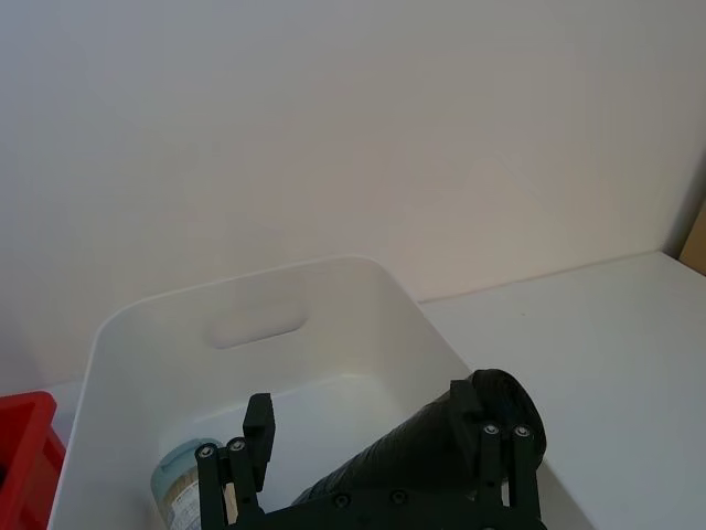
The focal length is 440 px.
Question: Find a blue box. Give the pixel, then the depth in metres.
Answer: I can't tell, because I don't see any blue box.

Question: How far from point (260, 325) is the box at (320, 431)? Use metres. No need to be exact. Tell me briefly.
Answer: I'd say 0.09 m.

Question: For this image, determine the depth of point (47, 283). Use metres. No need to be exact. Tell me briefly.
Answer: Estimated at 0.35 m.

